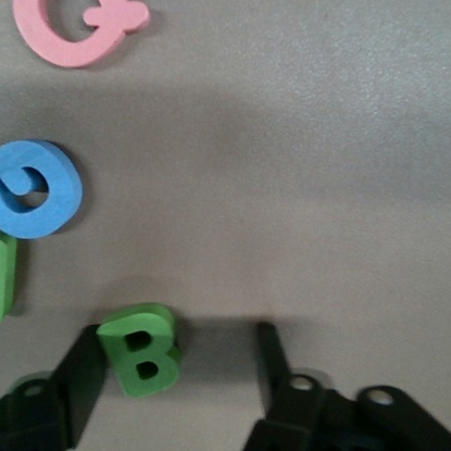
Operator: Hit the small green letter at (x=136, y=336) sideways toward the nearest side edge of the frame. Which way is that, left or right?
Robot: left
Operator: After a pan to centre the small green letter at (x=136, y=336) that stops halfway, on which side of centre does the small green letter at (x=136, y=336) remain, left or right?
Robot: left
